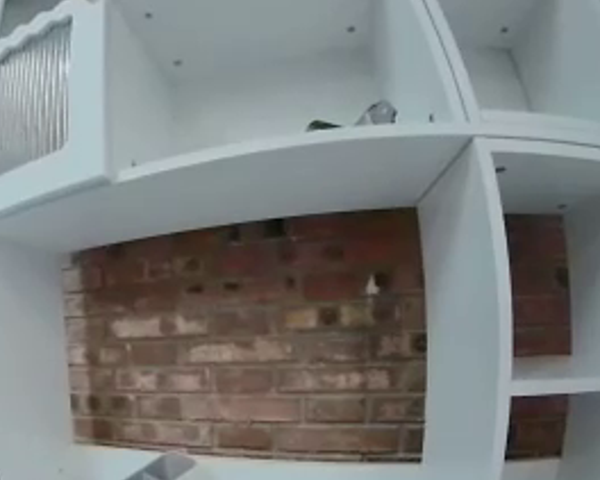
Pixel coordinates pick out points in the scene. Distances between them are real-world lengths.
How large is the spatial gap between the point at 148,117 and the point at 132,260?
31.0 centimetres

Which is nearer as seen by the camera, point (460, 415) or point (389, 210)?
point (460, 415)

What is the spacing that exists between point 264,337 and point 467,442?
39.1 centimetres

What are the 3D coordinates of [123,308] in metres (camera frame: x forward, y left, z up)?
(0.659, 0.371, -0.133)

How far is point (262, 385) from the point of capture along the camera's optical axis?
624 millimetres

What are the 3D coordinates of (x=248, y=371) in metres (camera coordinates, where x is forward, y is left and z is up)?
(0.630, 0.090, -0.251)

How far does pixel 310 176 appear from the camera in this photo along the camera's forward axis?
1.541 feet

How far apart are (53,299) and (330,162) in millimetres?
576

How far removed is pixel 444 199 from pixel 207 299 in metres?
0.443

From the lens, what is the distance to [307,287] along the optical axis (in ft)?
2.188

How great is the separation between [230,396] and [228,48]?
0.664 metres

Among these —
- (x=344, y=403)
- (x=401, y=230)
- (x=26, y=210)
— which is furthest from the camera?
(x=401, y=230)

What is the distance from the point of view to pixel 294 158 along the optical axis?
414mm

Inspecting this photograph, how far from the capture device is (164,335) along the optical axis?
64.5 cm

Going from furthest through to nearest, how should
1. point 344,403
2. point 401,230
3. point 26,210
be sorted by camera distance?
point 401,230 > point 344,403 > point 26,210

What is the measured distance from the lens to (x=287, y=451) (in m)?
0.592

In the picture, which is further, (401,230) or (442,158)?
(401,230)

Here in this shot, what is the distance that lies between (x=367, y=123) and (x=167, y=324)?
1.669ft

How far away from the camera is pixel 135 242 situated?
69.1 cm

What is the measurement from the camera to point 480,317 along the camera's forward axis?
1.259 ft

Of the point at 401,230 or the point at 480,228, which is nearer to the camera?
the point at 480,228

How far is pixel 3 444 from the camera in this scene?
13.60 inches

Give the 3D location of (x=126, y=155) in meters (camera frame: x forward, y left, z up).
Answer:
(0.429, 0.219, 0.123)
